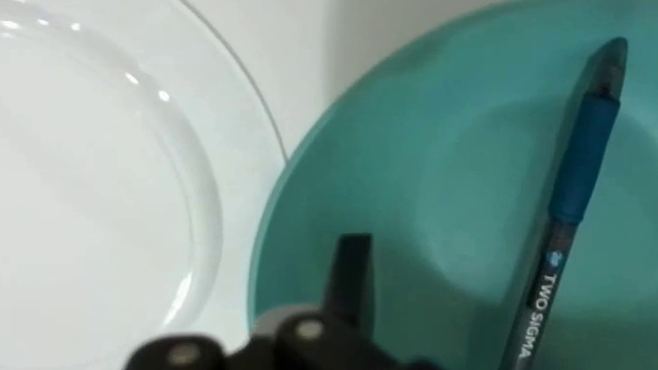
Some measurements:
**Compute the depth of the spot at (102, 230) in camera coordinates. Report lengths in mm. Number only.**
250

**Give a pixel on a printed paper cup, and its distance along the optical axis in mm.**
not in frame

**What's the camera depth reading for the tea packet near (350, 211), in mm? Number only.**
not in view

**how far between the spot at (192, 72) and the teal bowl near (385, 161)
Report lengths in mm. Number only.**
69

